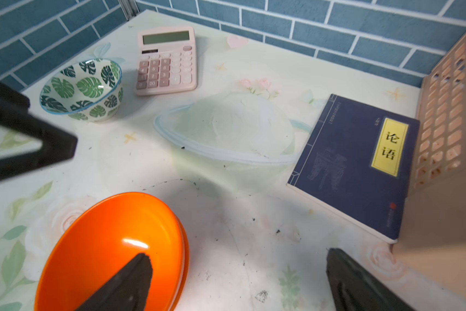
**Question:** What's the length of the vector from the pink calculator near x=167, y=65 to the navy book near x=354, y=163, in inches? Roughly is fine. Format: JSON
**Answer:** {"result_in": 14}

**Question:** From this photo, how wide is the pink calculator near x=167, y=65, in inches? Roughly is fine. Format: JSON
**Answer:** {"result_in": 5}

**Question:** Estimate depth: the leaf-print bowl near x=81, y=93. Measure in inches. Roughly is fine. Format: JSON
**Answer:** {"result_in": 13}

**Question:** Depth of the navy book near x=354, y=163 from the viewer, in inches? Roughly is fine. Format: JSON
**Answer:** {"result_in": 10}

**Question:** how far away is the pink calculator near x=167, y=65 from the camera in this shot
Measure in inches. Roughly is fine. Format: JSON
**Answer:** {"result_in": 14}

